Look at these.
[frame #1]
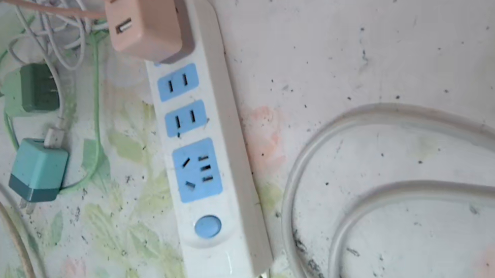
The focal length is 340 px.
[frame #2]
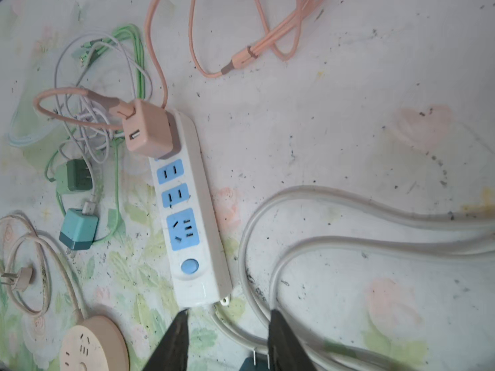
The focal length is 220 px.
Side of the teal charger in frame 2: left.
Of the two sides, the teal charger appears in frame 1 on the left.
